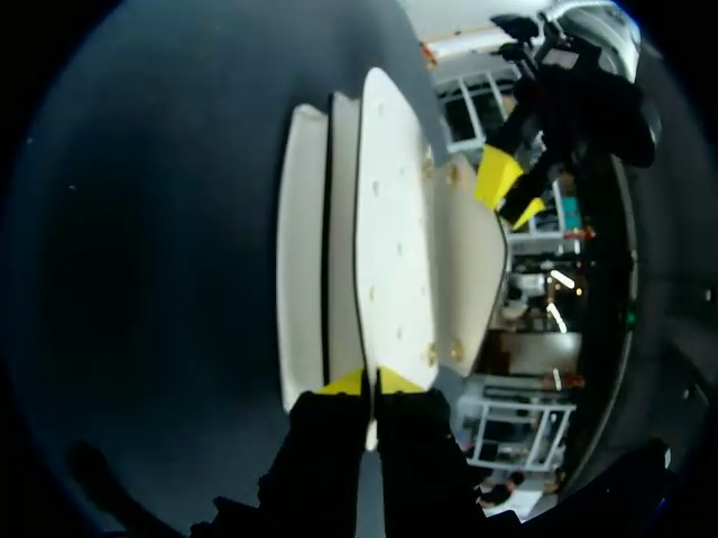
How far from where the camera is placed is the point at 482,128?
2405 millimetres

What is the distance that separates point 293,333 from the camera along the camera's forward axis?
126 mm

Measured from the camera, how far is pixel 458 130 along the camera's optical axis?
277.5cm

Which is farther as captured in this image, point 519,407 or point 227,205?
point 519,407

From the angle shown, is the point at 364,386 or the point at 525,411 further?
the point at 525,411

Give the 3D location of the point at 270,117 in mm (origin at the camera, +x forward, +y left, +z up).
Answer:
(113, 61, 99)

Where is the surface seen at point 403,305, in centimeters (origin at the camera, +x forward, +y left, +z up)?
(13.1, -1.9, -1.5)

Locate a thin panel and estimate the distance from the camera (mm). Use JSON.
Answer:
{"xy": [394, 224], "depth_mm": 121}

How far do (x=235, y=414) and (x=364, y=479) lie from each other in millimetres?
166

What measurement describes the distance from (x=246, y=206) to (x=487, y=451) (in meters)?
4.255

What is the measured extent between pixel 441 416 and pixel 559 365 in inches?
187.94

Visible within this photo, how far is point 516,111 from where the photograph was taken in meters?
0.110

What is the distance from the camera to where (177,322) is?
0.077 metres

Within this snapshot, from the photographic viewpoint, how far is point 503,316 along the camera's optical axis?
12.592ft

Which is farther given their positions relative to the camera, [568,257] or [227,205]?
[568,257]

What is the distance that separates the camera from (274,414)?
0.113 m

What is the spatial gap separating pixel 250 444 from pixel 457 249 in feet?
0.610

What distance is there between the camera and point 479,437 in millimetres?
2748
